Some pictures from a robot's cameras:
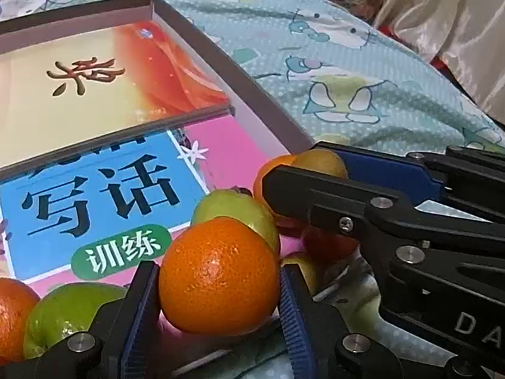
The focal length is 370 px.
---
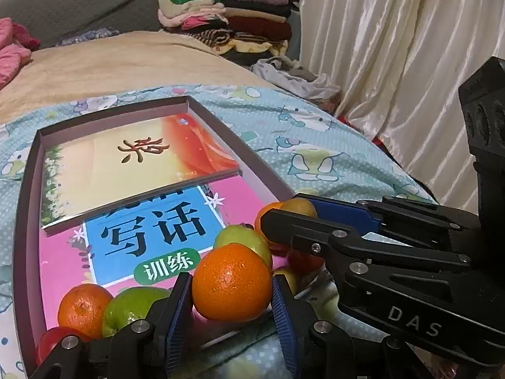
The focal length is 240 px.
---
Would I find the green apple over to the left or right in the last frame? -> left
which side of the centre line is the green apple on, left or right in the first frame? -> left
